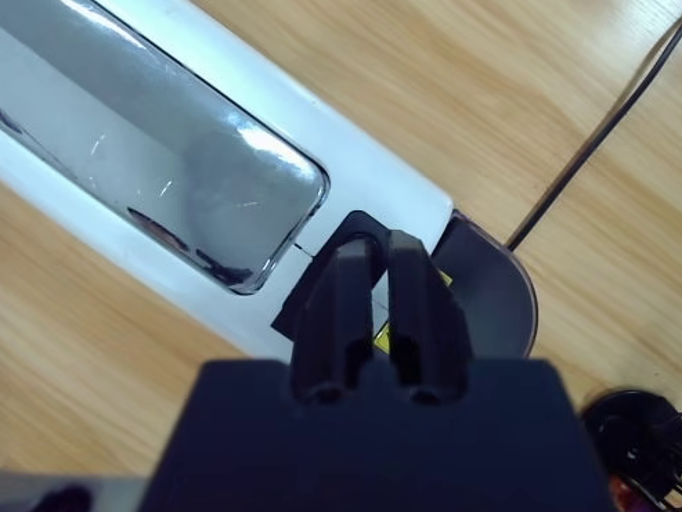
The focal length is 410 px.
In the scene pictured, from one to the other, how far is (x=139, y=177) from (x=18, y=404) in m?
0.34

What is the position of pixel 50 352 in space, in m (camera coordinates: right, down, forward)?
(-0.242, 0.081, 0.361)

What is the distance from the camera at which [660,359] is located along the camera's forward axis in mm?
344

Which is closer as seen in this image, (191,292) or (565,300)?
(191,292)

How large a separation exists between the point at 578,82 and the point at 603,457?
328mm

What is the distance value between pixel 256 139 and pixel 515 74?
0.30 metres

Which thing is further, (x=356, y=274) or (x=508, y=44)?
(x=508, y=44)

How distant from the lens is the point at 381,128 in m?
0.35

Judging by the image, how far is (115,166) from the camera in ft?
0.45

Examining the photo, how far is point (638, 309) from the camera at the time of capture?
13.56 inches

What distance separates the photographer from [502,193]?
0.35 meters

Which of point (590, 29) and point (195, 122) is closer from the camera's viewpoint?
point (195, 122)

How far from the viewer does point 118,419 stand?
36.0 cm

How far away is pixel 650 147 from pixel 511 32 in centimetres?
16.0

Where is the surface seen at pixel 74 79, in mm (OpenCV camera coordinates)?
(-83, -55, 136)

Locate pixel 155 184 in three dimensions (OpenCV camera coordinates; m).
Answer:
(-0.058, -0.022, 0.135)

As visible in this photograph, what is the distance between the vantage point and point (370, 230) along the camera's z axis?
13.2 cm

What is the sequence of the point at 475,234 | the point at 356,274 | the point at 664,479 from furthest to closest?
the point at 664,479 → the point at 475,234 → the point at 356,274

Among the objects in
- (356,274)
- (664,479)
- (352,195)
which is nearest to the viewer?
(356,274)

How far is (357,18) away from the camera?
13.79 inches

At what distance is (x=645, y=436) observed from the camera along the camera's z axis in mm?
335

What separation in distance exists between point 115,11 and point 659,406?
0.46 metres

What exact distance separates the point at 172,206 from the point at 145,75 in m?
0.04
